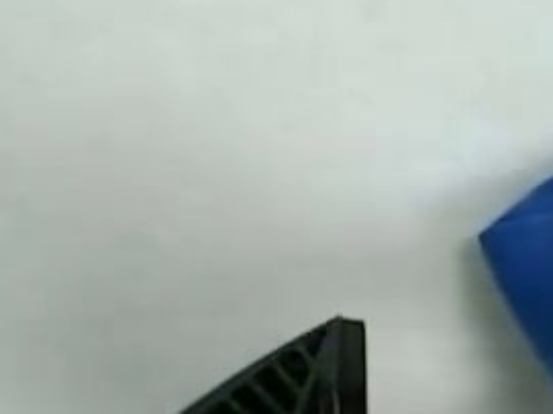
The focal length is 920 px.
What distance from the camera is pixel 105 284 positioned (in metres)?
0.157

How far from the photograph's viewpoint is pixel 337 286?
15.1 centimetres

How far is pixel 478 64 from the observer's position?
0.135 metres

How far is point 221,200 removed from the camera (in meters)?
0.149

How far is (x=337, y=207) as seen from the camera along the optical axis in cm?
14.6

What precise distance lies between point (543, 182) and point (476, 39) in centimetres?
2.4

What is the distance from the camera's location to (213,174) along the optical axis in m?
0.147

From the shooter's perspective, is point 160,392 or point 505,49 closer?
point 505,49

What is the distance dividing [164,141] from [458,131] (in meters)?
0.045

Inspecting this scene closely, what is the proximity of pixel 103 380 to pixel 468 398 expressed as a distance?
0.206 ft

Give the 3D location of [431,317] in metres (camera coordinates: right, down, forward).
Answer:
(0.026, 0.018, 0.150)

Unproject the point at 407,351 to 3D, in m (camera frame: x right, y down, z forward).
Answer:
(0.022, 0.024, 0.153)

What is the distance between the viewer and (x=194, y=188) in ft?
0.488

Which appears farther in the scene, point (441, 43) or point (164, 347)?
point (164, 347)

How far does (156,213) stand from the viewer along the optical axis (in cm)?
15.1

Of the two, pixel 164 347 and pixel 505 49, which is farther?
pixel 164 347

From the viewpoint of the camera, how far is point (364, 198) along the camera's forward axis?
0.476 feet

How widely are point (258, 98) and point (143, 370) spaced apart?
5.2 cm

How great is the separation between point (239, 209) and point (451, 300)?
3.8 centimetres

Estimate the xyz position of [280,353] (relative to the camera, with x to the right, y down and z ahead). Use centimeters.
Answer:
(0.1, 1.9, 12.2)
